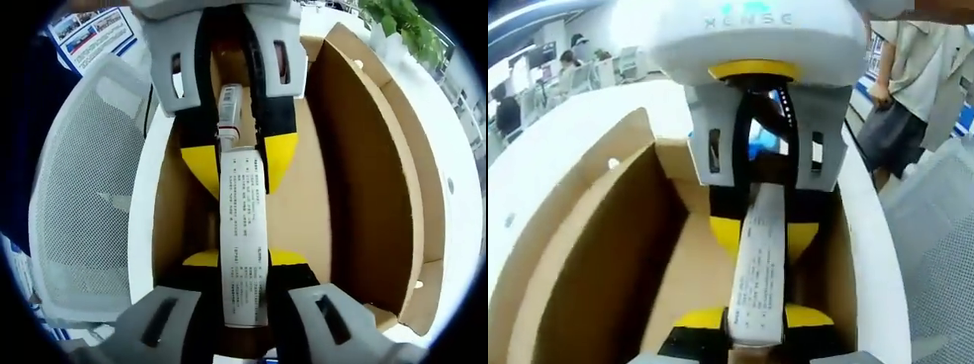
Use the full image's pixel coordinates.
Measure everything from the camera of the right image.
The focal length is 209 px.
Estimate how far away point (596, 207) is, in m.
0.10
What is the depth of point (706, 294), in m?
0.16
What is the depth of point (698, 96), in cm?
9.4
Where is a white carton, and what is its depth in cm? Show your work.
Position in the image: (757, 270)
Endpoints: (736, 265), (784, 267)
Size in the image = sqrt((784 - 736)^2 + (267 - 265)^2) = 48 px
True size ≈ 2.7 cm
Distance from the camera = focal length * true size / size in the image = 209 * 2.7 / 48 = 11.8 cm
